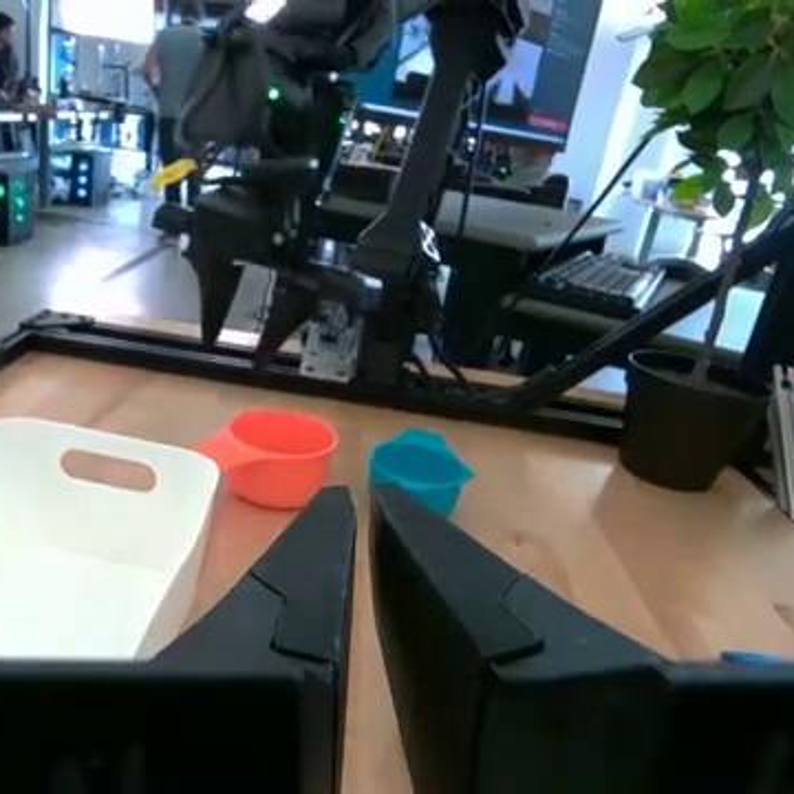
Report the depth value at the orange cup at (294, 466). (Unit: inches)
19.4 in
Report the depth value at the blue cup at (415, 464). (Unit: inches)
21.0 in
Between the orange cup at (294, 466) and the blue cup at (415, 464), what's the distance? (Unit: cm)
9.9 cm
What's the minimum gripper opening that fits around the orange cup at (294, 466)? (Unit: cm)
8.6 cm
